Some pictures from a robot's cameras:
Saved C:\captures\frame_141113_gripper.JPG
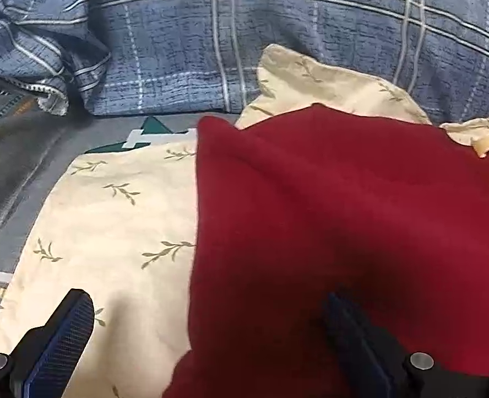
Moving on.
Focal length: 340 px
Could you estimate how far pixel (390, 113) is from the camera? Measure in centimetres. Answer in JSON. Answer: {"value_cm": 23.4}
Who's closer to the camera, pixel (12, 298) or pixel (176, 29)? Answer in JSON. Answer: {"value": "pixel (12, 298)"}
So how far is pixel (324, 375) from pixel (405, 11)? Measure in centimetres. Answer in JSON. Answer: {"value_cm": 24.3}
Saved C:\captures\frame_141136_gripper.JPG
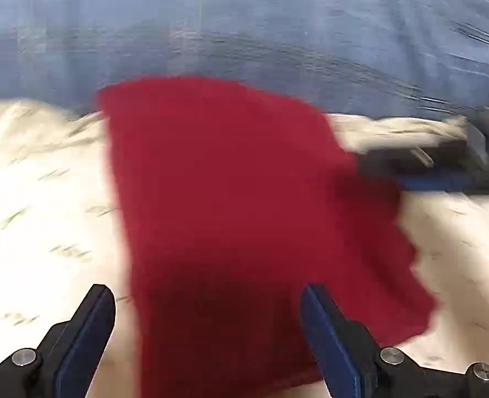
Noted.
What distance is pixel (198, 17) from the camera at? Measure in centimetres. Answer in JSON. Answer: {"value_cm": 28.6}
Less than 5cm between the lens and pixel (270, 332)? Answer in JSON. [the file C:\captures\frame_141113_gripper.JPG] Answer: {"value": false}
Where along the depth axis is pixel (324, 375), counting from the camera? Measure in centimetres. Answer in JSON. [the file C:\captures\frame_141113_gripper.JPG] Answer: {"value_cm": 9.3}
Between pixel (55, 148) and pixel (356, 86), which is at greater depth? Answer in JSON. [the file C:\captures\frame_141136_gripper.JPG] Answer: {"value": "pixel (356, 86)"}
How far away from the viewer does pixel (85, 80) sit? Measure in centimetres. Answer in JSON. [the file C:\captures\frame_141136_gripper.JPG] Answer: {"value_cm": 27.0}
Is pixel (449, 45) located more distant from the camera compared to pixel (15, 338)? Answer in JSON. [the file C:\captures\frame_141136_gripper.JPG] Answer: {"value": true}
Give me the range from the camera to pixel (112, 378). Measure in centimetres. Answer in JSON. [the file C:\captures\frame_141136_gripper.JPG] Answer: {"value_cm": 15.0}
